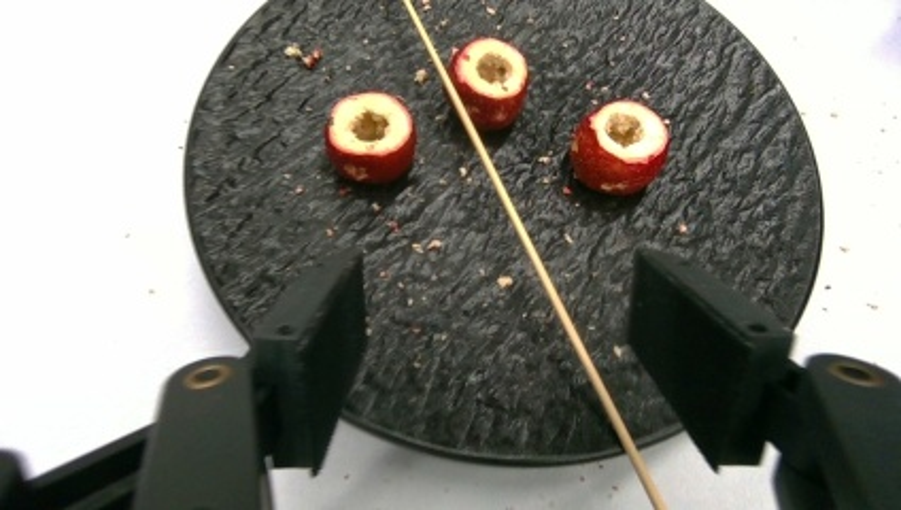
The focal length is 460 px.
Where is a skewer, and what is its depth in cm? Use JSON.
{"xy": [551, 292], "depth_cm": 13.9}
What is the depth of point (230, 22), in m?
0.199
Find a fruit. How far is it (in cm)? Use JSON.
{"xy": [370, 128], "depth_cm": 15.3}
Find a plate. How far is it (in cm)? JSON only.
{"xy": [474, 387], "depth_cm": 12.5}
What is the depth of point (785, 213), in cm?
14.9
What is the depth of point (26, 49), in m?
0.187
